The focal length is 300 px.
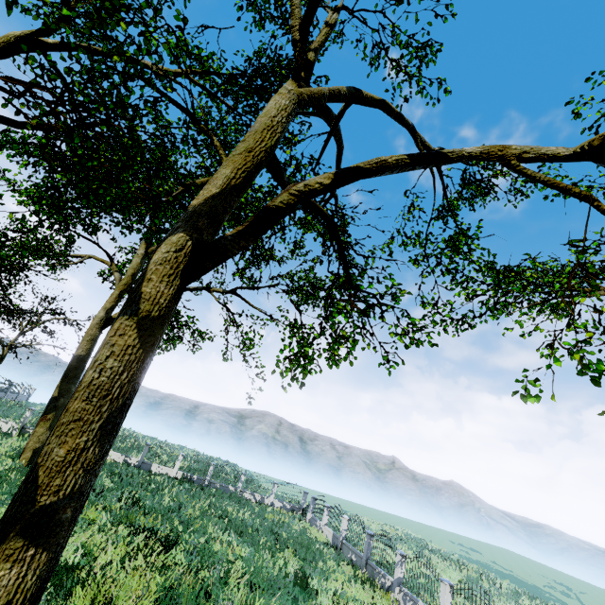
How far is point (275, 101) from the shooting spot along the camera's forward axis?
6789mm

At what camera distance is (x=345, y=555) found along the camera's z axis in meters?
20.1

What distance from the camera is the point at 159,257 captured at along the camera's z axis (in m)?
5.05

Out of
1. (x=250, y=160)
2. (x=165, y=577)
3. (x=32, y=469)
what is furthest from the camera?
(x=165, y=577)

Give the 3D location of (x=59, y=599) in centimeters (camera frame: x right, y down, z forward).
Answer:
(-630, 769, 782)

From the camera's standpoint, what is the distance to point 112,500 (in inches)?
648

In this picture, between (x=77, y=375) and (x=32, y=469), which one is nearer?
(x=32, y=469)

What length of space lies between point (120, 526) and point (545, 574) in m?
67.8

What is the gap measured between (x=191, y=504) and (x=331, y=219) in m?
21.4

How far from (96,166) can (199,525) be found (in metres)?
19.0

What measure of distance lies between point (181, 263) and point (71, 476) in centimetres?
331

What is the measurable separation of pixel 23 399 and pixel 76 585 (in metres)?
54.6

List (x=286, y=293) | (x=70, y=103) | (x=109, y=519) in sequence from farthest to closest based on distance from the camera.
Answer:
(x=286, y=293), (x=109, y=519), (x=70, y=103)

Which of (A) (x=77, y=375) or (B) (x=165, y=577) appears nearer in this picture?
(B) (x=165, y=577)

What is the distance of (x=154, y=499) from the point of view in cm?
1755

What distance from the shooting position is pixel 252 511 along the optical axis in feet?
72.1

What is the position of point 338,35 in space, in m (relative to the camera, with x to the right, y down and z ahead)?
(1.89, -13.87, 15.71)

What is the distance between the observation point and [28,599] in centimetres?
363

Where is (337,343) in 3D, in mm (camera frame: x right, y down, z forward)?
(1139, 1357, 9984)

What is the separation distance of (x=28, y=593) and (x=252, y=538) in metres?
17.8

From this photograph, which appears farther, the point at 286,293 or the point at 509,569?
the point at 509,569

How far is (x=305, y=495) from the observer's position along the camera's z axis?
2930 cm

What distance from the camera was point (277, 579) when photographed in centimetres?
1290
